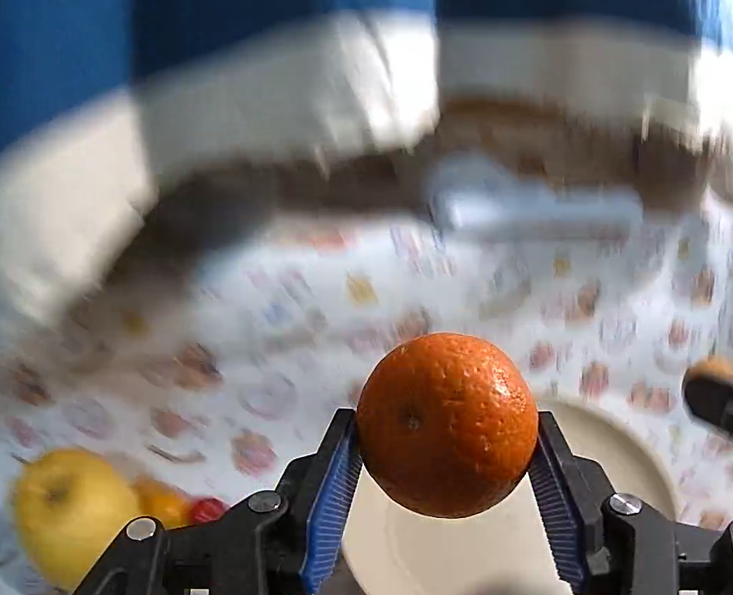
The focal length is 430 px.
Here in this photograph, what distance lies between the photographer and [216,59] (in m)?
0.153

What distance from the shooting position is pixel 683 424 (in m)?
0.289

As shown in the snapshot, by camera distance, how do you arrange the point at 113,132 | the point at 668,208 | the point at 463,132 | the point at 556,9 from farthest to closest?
the point at 463,132, the point at 668,208, the point at 556,9, the point at 113,132

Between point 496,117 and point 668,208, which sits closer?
point 668,208

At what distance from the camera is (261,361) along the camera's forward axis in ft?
0.817

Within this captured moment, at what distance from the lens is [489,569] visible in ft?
0.618

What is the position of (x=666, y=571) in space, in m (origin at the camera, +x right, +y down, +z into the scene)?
(0.045, 0.044, 0.045)

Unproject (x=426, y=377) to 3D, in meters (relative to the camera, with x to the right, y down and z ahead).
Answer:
(0.014, 0.019, 0.098)

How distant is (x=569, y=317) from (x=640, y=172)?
0.480ft

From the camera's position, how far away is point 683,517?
18.8 centimetres

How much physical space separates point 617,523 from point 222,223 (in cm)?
22.5

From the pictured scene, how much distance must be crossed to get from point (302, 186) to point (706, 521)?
0.365 metres

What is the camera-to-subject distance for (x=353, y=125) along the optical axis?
0.501 feet

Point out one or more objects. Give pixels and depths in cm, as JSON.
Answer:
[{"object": "cream plate", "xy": [618, 442], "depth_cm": 23.7}]

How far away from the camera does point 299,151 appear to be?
0.157 metres

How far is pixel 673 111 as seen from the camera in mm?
167

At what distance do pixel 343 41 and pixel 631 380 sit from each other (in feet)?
1.066

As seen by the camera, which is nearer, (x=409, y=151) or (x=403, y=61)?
(x=403, y=61)
